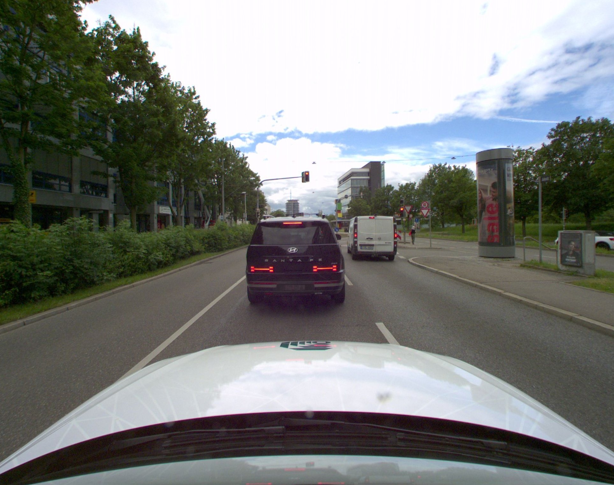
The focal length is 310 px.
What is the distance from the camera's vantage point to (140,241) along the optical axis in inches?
414

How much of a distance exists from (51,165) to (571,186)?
4499 cm

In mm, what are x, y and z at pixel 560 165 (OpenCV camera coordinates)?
(26747, -8033, 32666)

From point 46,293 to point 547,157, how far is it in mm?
41036

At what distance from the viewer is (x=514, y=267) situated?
10119 millimetres

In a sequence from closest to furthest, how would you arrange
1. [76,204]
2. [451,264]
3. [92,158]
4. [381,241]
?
1. [451,264]
2. [381,241]
3. [76,204]
4. [92,158]

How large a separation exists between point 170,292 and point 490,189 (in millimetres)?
13561

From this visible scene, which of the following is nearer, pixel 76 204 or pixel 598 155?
pixel 76 204

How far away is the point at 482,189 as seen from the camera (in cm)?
1406

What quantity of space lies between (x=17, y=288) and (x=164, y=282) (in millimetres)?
3787

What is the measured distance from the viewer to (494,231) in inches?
542

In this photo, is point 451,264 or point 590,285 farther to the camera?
point 451,264

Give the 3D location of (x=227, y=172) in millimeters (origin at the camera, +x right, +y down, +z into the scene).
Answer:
(-11479, -10052, 43821)

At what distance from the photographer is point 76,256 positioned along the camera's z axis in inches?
295

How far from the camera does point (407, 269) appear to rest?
414 inches

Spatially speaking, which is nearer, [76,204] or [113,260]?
[113,260]

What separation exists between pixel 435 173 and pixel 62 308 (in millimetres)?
68663

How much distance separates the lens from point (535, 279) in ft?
25.6

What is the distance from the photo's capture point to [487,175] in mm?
13796

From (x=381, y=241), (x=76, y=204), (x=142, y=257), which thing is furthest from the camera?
(x=76, y=204)

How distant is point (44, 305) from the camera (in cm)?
629

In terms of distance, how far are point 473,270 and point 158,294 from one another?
8.95 meters

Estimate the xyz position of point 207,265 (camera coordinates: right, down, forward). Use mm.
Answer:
(-4350, 959, 13456)
